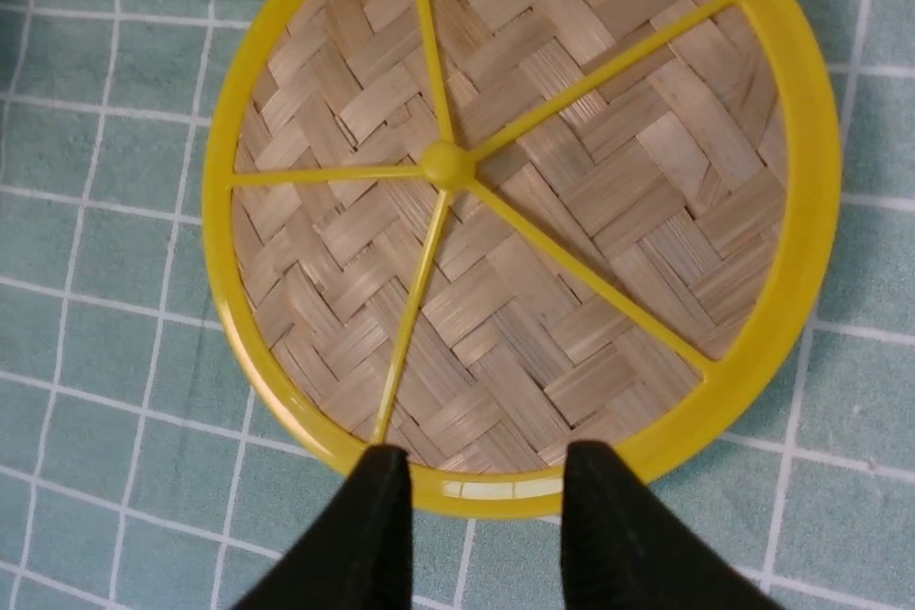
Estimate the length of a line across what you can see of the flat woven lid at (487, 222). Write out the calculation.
Real size ≈ 22.1 cm
Endpoints: (204, 222), (837, 222)
Size in the image = 837 - 204 = 633 px
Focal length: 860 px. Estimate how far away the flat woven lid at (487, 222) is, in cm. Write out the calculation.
Distance = focal length · real size / size in the image = 860 · 22.1 / 633 = 30.0 cm
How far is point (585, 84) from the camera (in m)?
0.268
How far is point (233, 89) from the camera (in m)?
0.327
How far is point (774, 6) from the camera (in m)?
0.262
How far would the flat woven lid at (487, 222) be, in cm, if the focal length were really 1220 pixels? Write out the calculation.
Distance = focal length · real size / size in the image = 1220 · 22.1 / 633 = 42.6 cm
